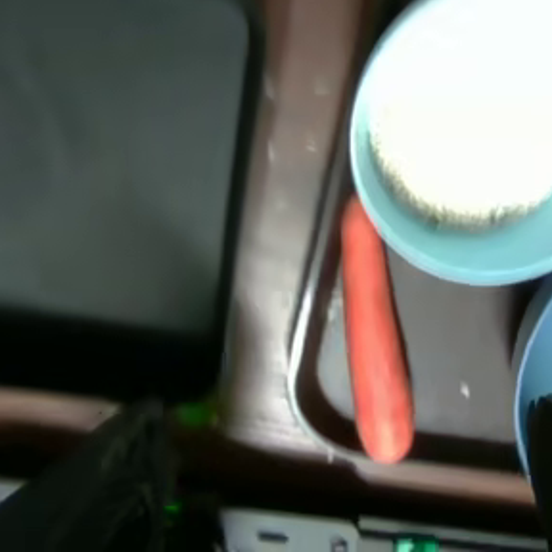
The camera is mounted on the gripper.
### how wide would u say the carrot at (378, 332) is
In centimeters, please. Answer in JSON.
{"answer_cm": 2.5}

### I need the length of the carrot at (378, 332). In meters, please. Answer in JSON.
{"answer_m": 0.133}

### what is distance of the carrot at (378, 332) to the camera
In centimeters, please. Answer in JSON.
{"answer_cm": 29.5}

